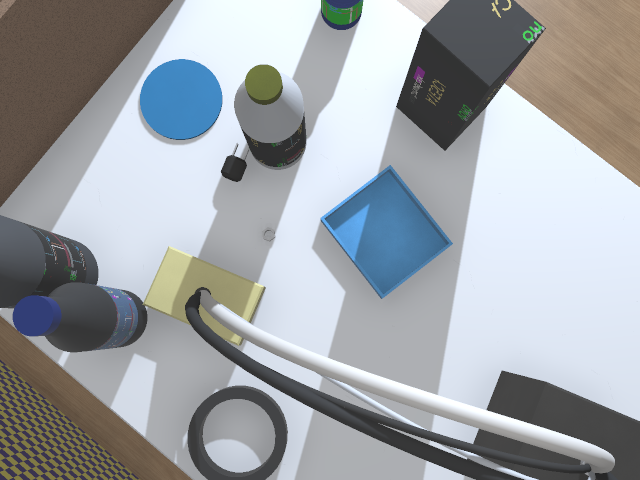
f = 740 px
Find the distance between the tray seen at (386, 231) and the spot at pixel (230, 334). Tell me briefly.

Roughly 19.4 cm.

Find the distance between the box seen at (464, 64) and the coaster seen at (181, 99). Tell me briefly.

Roughly 33.8 cm.

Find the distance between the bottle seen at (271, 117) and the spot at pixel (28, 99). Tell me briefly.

Roughly 24.1 cm.

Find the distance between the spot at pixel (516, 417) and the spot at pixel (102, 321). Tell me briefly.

Roughly 36.7 cm.

